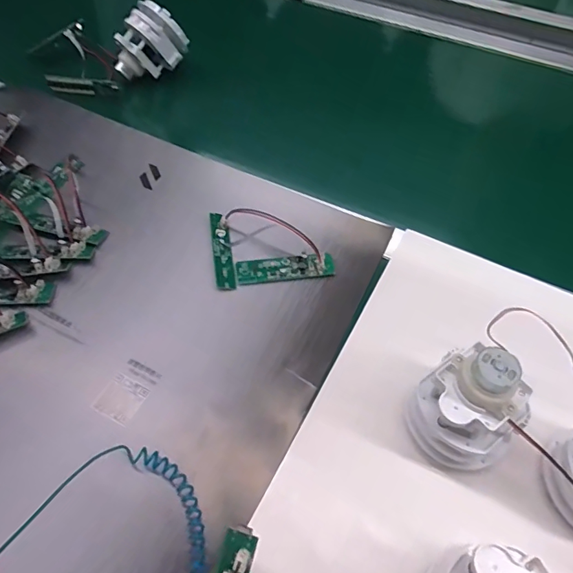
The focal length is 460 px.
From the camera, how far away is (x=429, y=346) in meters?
0.36

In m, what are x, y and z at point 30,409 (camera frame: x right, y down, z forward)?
(-0.175, 0.084, 0.313)

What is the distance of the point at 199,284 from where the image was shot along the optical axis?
0.37m

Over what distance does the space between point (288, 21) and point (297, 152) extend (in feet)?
1.21

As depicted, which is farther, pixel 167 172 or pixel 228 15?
pixel 228 15

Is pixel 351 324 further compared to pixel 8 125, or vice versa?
pixel 8 125

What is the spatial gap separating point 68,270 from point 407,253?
29.0 cm

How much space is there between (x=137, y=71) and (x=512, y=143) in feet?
3.13

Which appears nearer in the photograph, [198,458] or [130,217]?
[198,458]

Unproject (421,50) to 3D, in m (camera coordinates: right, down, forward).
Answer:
(0.381, -0.664, 1.280)

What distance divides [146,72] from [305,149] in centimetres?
93.7

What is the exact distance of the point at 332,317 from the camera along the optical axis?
0.36 m

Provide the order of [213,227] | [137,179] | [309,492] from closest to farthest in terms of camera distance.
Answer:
[309,492] < [213,227] < [137,179]

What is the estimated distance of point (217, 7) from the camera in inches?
42.91

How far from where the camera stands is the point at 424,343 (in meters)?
0.36

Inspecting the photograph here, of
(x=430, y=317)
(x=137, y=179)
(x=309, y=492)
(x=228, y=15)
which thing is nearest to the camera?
(x=309, y=492)

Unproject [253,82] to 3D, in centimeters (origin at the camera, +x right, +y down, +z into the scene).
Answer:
(-9.1, -57.0, 127.4)

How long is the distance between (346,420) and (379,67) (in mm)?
1252

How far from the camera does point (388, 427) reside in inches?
12.46

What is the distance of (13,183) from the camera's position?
1.373ft

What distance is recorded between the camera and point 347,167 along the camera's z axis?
4.844 ft

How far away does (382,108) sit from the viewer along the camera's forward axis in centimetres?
138.6

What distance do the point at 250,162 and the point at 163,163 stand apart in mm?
1010
